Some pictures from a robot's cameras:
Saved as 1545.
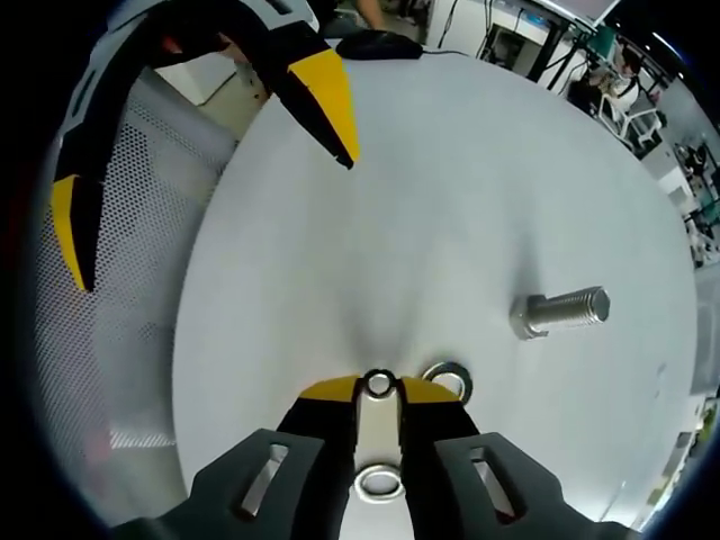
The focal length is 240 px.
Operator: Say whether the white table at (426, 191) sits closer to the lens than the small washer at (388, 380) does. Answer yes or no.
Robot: No
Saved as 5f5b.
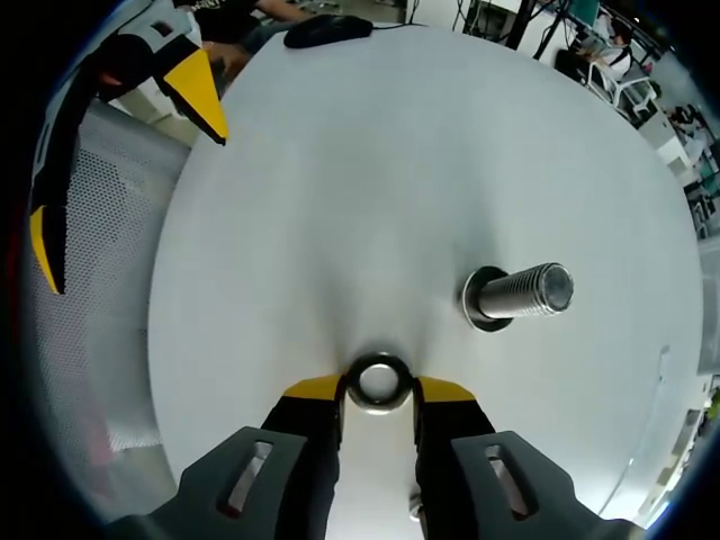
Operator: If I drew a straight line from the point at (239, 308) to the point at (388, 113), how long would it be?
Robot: Roughly 176 millimeters
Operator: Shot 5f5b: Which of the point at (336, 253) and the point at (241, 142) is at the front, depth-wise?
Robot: The point at (336, 253)
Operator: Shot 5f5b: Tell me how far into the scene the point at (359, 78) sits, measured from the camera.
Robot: Roughly 166 millimeters
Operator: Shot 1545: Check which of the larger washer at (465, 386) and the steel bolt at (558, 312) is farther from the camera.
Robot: The larger washer
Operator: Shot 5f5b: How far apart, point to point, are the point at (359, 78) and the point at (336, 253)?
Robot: Roughly 173 millimeters
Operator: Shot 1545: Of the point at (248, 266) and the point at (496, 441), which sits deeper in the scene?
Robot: The point at (248, 266)
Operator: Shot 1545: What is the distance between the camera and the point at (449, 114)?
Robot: Roughly 183 millimeters
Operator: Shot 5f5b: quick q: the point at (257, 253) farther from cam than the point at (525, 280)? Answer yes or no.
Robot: Yes
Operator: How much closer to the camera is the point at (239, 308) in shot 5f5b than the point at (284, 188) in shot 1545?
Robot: 27 millimeters
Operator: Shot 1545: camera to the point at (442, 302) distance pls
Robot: Roughly 138 millimeters
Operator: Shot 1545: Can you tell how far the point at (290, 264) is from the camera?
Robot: Roughly 143 millimeters
